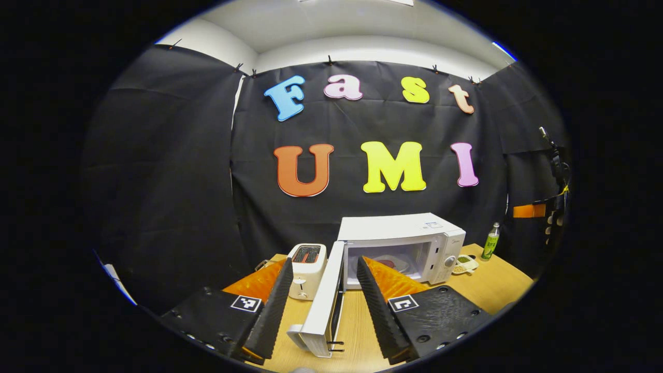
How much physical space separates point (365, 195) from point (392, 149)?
1.029ft

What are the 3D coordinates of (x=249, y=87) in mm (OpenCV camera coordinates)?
(-532, -758, 801)

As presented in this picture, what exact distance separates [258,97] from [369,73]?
2.386 feet

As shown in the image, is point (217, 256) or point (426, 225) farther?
point (217, 256)

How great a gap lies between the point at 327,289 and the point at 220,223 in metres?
0.74

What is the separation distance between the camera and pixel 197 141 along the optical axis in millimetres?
593

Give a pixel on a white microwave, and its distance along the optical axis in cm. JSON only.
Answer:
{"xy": [399, 241], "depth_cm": 41.7}

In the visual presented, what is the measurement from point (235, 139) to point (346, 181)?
686 millimetres

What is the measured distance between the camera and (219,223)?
0.70 meters

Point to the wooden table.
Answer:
(497, 290)

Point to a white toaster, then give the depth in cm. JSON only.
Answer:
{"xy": [306, 269], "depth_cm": 41.7}

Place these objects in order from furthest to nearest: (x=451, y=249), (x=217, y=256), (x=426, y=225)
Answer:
(x=217, y=256)
(x=426, y=225)
(x=451, y=249)

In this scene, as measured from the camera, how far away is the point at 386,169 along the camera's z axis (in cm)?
81.9

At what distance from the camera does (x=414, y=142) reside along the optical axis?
31.77 inches

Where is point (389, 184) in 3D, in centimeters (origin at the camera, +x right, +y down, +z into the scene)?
(30.3, -2.9, 81.7)

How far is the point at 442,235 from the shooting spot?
15.89 inches

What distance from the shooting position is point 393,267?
536 millimetres

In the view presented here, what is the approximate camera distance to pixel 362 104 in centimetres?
81.9

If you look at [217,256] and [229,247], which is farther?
[229,247]

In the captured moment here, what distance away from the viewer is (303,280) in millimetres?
403
